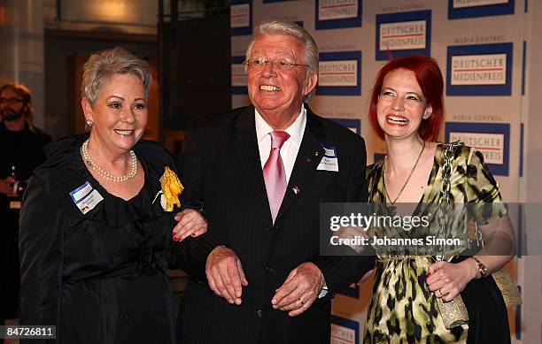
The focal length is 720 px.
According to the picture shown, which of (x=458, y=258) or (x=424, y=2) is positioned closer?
(x=458, y=258)

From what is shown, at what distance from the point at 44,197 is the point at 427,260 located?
1.59m

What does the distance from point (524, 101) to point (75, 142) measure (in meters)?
2.98

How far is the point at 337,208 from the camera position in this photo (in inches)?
124

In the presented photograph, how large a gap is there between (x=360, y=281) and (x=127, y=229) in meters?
1.10

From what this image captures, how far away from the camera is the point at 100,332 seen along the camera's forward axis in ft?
9.53

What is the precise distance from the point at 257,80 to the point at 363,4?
2.96m

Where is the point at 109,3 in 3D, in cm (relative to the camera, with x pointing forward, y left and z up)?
(1257, 282, 293)

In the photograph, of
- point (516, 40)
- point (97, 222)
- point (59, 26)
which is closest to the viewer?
point (97, 222)

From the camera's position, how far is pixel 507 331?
3.12 m

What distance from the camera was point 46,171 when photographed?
2.85 m

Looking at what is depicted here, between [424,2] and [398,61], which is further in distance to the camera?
[424,2]

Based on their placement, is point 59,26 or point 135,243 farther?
point 59,26

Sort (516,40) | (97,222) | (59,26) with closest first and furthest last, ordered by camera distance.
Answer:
1. (97,222)
2. (516,40)
3. (59,26)

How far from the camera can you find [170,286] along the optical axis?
10.2 feet

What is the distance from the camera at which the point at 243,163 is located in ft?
10.2

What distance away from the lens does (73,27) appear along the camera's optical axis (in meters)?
12.4

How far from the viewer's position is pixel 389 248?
3.18m

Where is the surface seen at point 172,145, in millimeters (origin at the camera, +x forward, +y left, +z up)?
(10242, 1402, 377)

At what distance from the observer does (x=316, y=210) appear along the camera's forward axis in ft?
10.1

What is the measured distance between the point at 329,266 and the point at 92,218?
39.1 inches

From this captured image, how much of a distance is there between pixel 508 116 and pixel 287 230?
2357 millimetres

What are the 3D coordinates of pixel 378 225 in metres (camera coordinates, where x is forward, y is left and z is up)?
(3.20, -0.48, -0.24)
